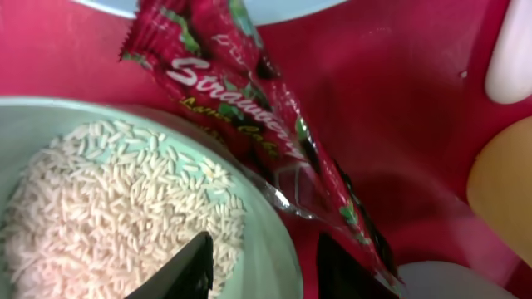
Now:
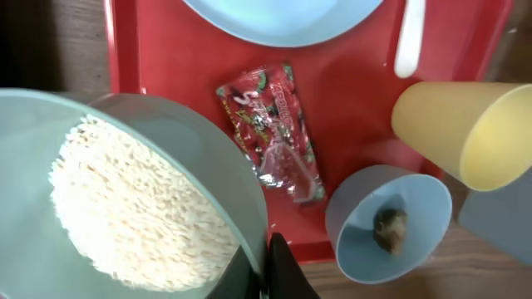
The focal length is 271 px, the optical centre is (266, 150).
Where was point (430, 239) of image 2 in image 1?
out of view
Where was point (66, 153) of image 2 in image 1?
out of view
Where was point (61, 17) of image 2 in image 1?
out of view
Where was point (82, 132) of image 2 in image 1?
out of view
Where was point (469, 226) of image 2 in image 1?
out of view
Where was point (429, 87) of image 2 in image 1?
out of view
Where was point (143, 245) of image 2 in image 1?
out of view
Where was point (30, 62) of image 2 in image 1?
out of view
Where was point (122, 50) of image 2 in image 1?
out of view
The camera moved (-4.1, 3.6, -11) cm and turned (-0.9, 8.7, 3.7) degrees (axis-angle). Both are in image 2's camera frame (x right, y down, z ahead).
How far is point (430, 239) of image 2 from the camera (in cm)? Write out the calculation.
Match in image 1: out of view, so can't triangulate
Depth ≈ 26.5 cm
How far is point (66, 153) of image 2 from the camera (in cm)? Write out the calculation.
Match in image 1: out of view, so can't triangulate
Depth ≈ 10.7 cm
